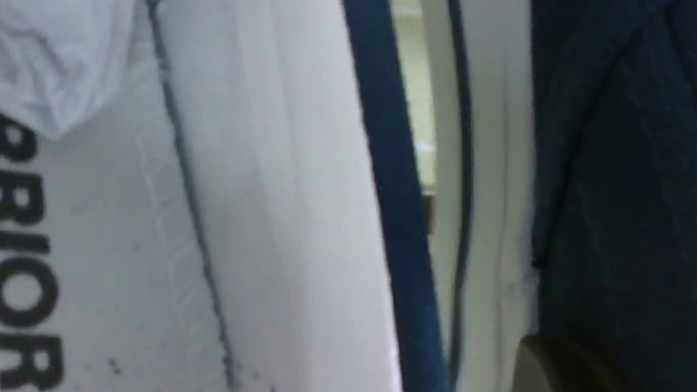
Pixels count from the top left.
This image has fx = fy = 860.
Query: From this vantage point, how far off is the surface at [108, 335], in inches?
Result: approx. 4.5 in
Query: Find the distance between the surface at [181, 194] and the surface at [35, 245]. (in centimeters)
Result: approx. 2.2 cm
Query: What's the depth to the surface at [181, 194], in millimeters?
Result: approx. 122 mm
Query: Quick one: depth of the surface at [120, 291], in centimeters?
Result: approx. 11.6 cm
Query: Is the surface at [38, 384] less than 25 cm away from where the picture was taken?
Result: yes
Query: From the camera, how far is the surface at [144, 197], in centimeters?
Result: approx. 11.9 cm
